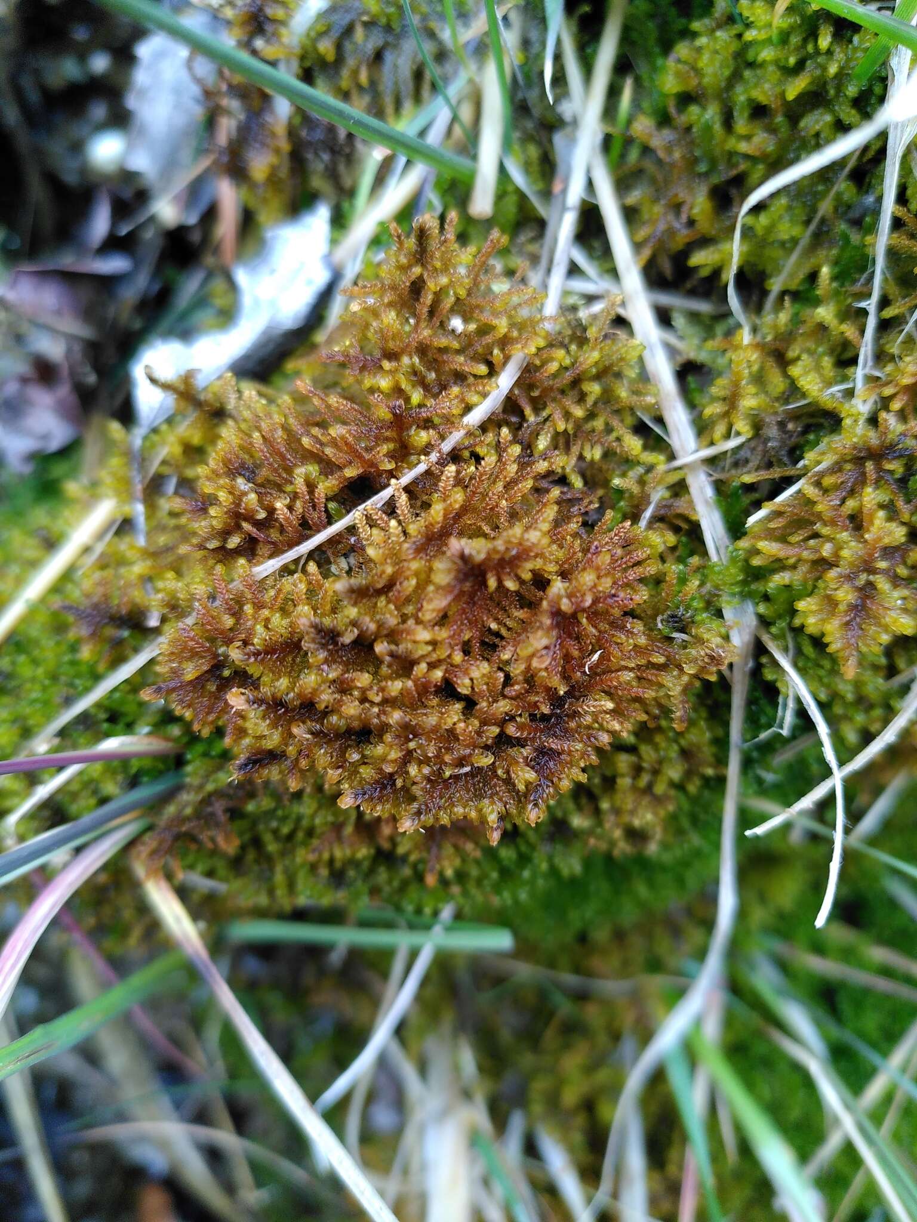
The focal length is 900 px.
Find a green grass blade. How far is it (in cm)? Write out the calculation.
Location: (369, 935)
Opposite edges: (222, 930), (511, 943)
Size in pixels = √((511 - 222)² + (943 - 930)²) = 289 px
Physical size ≈ 3.6 cm
Distance = focal length × physical size / size in pixels = 900 × 3.6 / 289 = 11.2 cm
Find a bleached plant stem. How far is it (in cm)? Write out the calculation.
Location: (831, 764)
Opposite edges: (766, 632), (827, 918)
Size in pixels = √((827 - 766)² + (918 - 632)²) = 292 px
Physical size ≈ 3.0 cm
Distance = focal length × physical size / size in pixels = 900 × 3.0 / 292 = 9.2 cm
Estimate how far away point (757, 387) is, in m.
0.10
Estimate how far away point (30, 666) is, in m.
0.11
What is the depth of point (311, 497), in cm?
9.3
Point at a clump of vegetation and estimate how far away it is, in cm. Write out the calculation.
Location: (429, 584)
Opposite edges: (380, 814), (493, 237)
Size in pixels = √((493 - 380)² + (814 - 237)²) = 588 px
Physical size ≈ 5.7 cm
Distance = focal length × physical size / size in pixels = 900 × 5.7 / 588 = 8.7 cm
